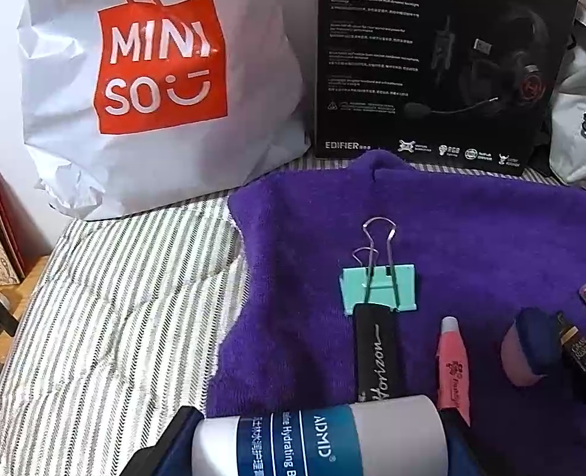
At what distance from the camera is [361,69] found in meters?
0.27

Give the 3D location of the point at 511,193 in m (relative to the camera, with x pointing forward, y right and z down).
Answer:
(0.247, 0.165, -0.041)

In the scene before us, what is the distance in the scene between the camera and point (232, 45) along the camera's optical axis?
19.0cm

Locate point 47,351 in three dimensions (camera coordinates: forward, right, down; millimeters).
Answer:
(203, -171, 67)

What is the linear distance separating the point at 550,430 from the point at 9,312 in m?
0.68

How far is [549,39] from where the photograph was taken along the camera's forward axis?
219 millimetres

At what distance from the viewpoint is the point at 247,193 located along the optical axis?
9.73 inches

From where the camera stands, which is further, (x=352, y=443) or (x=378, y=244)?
(x=378, y=244)

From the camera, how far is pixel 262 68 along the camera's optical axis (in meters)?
0.23

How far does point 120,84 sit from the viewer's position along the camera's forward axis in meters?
0.20

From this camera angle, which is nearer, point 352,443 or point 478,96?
point 352,443

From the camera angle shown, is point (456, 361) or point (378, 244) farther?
point (378, 244)

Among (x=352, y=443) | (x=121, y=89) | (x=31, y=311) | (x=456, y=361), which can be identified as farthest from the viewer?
(x=31, y=311)

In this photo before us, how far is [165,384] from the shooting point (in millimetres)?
185

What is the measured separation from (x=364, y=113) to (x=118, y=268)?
0.751 ft

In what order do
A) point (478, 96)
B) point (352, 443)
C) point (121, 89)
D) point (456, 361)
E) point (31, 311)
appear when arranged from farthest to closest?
point (478, 96), point (31, 311), point (121, 89), point (456, 361), point (352, 443)

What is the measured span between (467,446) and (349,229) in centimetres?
17.8

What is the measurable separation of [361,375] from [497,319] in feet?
0.33

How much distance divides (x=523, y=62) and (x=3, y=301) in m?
0.73

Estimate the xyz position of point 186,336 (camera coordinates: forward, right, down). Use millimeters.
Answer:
(207, -64, 56)

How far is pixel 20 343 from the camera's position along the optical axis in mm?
209

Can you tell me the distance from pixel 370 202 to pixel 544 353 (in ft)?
0.48

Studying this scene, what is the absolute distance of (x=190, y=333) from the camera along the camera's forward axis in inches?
8.22
